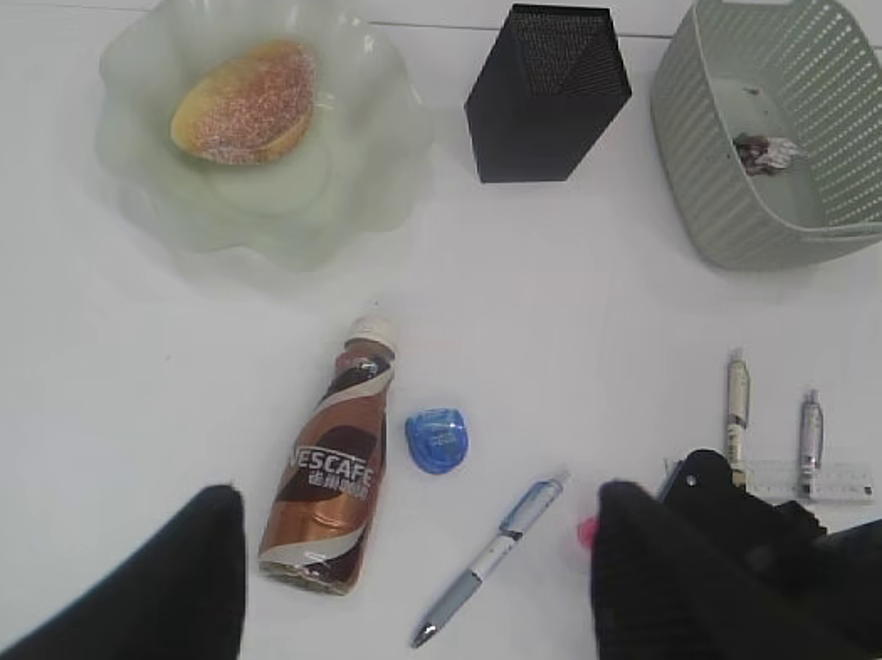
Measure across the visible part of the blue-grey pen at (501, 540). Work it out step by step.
True size ≈ 14.6 cm
Opposite edges: (412, 643), (561, 472)
Size in pixels = √((561 − 412)² + (643 − 472)²) = 227 px
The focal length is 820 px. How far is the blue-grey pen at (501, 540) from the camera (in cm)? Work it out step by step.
Depth = focal length × true size / size in pixels = 820 × 14.6 / 227 = 52.7 cm
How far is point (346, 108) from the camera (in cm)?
60.1
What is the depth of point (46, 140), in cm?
55.6
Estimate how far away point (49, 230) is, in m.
0.534
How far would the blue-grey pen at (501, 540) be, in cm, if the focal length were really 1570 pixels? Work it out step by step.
Depth = focal length × true size / size in pixels = 1570 × 14.6 / 227 = 101.0 cm
